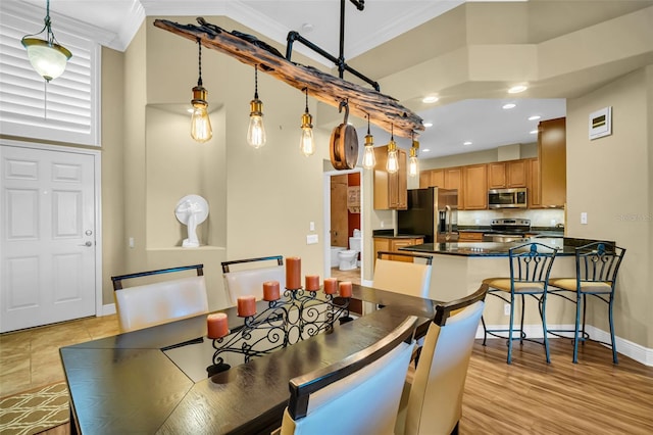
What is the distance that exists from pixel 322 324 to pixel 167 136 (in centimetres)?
271

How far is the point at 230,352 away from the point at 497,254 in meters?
2.60

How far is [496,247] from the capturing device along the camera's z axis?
10.7ft

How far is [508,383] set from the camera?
2188mm

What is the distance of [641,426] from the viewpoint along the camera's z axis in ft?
5.71

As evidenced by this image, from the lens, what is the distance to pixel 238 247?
298 cm

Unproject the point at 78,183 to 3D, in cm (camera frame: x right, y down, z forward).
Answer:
(-290, -40, 346)

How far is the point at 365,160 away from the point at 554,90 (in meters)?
2.34

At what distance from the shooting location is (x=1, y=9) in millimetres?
2992

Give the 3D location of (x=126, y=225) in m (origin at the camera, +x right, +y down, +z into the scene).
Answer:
(-2.44, 0.09, 3.62)

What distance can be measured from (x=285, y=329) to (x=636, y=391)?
8.52 feet

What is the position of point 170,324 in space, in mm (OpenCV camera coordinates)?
(-740, 507, 1411)

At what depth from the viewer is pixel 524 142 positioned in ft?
19.3

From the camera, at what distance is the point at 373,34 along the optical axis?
3.19 meters

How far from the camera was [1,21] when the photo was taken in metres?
3.03

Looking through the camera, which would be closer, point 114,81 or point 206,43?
point 206,43

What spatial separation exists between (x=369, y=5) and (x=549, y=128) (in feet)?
9.23

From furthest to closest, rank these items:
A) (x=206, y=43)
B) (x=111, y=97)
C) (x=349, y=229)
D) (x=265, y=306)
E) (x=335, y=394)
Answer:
(x=349, y=229) → (x=111, y=97) → (x=265, y=306) → (x=206, y=43) → (x=335, y=394)

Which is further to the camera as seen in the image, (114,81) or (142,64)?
(114,81)

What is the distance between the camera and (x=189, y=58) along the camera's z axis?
286cm

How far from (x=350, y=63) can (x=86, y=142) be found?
323 cm

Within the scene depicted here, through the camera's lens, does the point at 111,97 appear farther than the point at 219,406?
Yes

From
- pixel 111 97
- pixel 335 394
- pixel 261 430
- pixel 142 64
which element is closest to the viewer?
pixel 335 394
